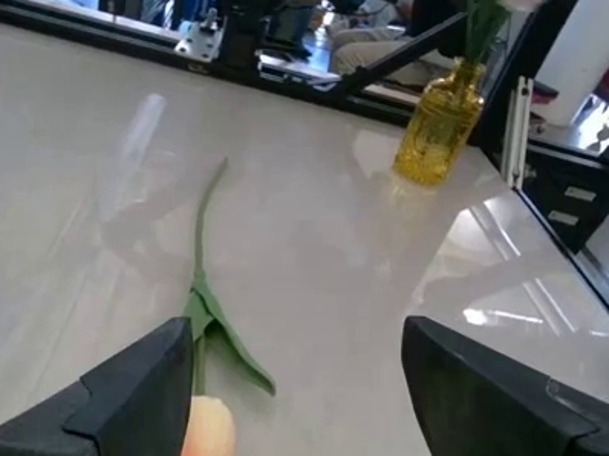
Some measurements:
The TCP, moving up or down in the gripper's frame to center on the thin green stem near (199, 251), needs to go 0.07 m down.
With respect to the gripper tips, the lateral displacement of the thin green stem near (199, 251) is 0.05 m left.
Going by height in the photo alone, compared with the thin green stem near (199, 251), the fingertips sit lower.
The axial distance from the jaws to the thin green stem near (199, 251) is 0.25 m.
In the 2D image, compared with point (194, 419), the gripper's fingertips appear higher.
